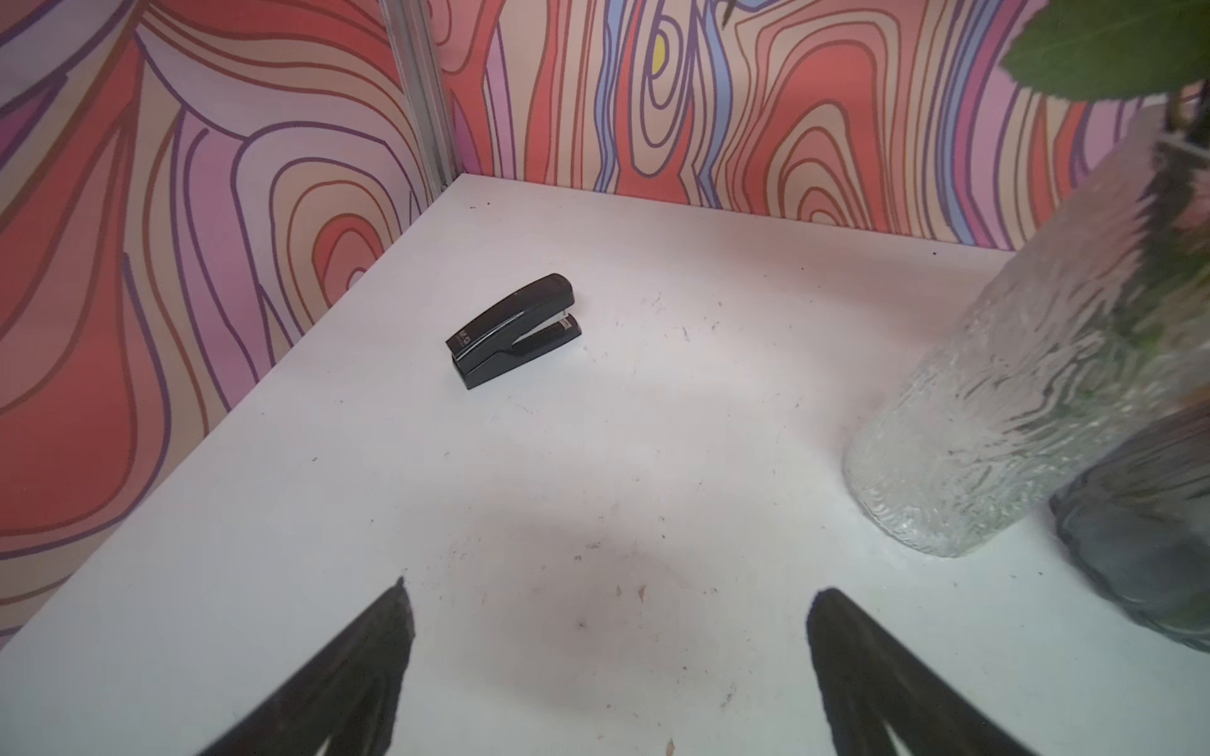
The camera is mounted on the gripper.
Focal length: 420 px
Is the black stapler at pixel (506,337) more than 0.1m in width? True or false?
false

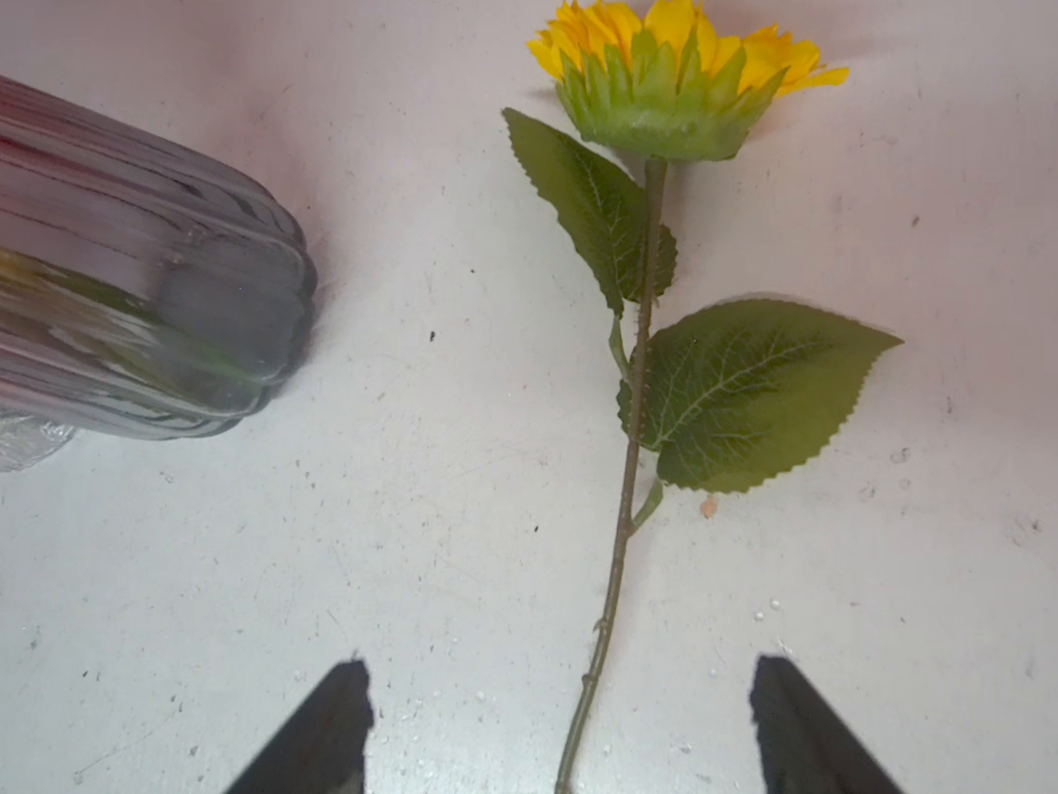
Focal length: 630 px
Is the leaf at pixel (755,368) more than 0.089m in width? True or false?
false

